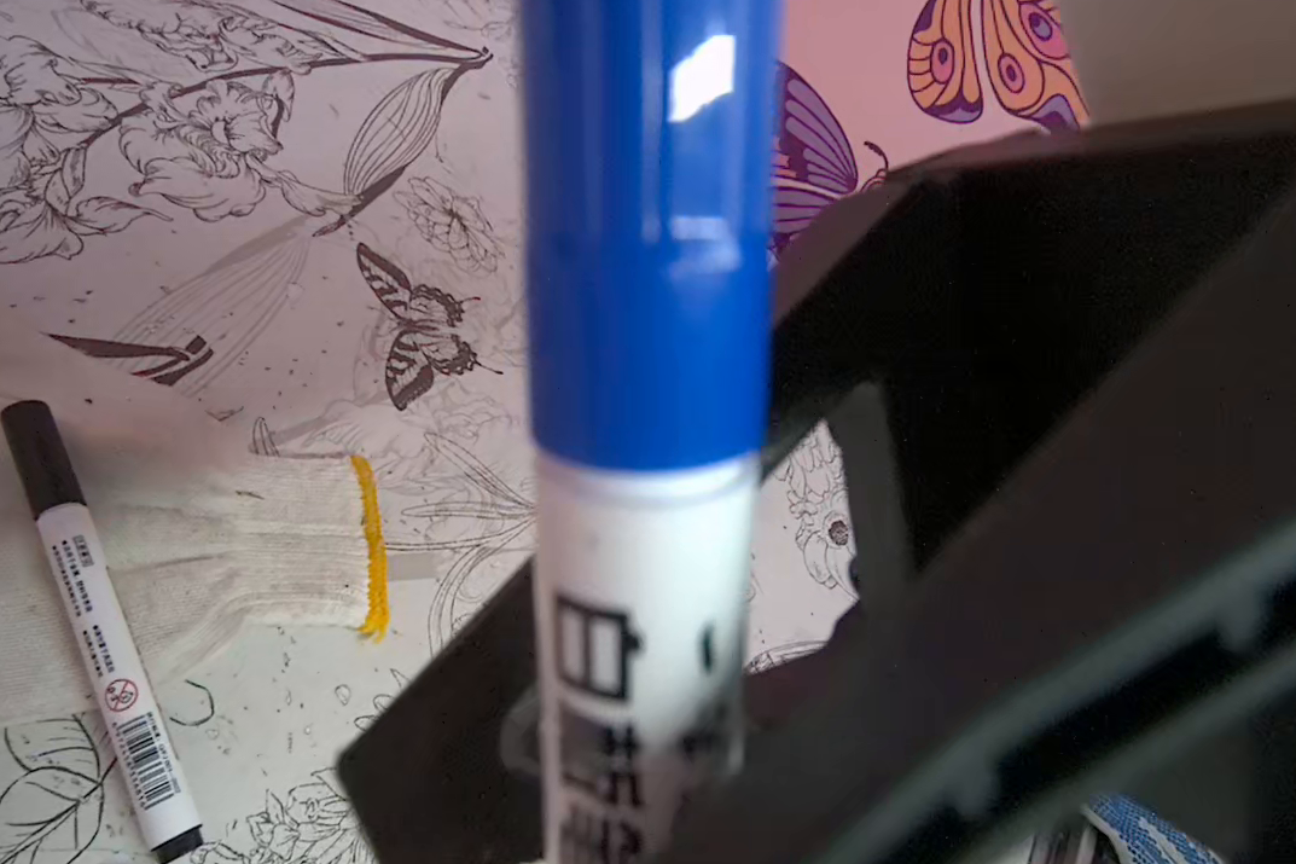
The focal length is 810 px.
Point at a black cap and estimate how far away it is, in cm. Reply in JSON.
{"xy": [45, 457], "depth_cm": 24.8}
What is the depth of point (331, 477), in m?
0.316
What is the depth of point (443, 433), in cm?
37.2
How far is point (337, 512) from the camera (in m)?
0.310
